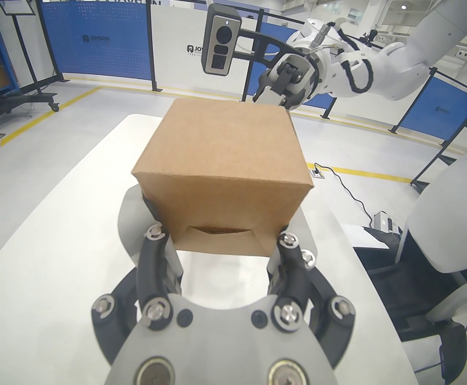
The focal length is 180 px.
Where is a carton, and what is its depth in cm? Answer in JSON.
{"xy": [222, 172], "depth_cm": 7.7}
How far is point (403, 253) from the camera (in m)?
0.539
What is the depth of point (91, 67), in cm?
250.7
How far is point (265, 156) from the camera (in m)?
0.084
